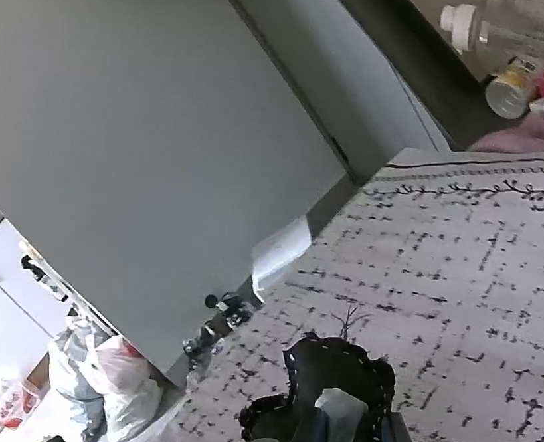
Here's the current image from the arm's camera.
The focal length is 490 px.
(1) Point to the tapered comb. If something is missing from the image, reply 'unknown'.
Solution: unknown
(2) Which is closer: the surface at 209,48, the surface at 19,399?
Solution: surface at 209,48
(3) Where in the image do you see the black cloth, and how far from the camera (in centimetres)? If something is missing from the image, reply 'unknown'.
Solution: 341,383, 13.6 cm
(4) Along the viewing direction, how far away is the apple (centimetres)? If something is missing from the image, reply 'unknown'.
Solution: unknown
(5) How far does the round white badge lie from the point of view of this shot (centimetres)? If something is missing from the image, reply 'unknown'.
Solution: unknown
